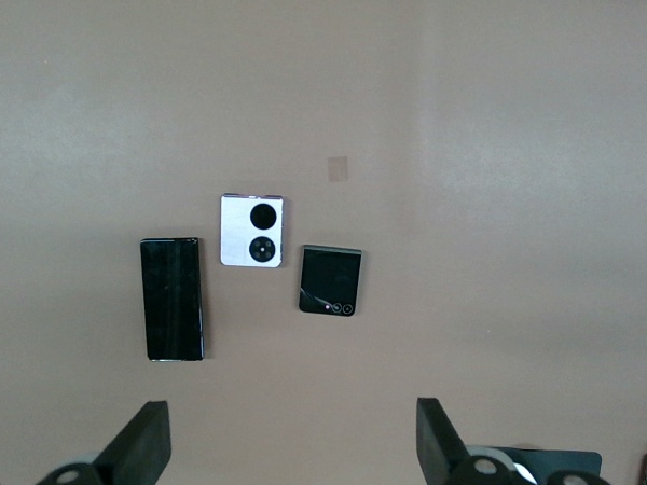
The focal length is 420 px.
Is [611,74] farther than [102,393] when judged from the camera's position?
No

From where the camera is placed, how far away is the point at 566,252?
20.60 inches

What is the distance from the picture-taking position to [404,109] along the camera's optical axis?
50.4 centimetres

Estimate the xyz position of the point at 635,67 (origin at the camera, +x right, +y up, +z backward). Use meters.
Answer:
(0.371, 0.208, -0.499)

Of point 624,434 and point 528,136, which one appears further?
point 624,434

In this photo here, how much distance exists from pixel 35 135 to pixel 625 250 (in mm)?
747

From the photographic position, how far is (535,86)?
0.501m

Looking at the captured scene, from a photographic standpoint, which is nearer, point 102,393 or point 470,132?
point 470,132

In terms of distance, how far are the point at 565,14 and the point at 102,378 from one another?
728mm

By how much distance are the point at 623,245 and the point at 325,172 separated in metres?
0.386

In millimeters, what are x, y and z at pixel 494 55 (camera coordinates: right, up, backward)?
(203, 222, -497)

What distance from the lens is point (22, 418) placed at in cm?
54.4

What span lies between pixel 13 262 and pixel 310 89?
0.431 meters

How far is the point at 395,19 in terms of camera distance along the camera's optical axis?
0.492m

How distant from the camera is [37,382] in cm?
54.0

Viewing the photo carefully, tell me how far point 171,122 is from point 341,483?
0.518 m

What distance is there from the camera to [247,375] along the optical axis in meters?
0.540

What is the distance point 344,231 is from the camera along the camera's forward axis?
522 mm

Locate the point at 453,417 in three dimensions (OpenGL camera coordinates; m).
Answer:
(0.171, -0.231, -0.546)

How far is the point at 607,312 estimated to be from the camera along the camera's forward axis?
20.92 inches

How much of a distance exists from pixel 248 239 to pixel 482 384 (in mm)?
355
